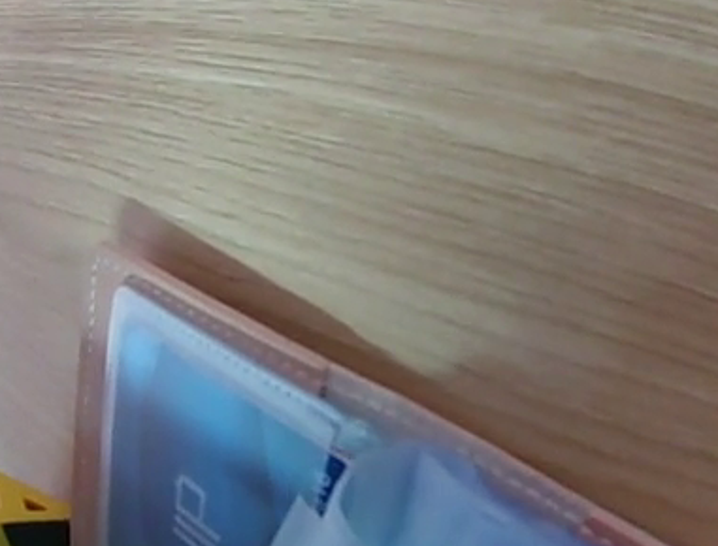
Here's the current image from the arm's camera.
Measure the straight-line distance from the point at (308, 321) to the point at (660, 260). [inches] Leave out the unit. 2.2
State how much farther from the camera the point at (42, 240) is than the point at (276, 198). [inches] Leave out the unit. 1.9
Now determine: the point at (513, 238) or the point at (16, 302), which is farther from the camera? point at (16, 302)
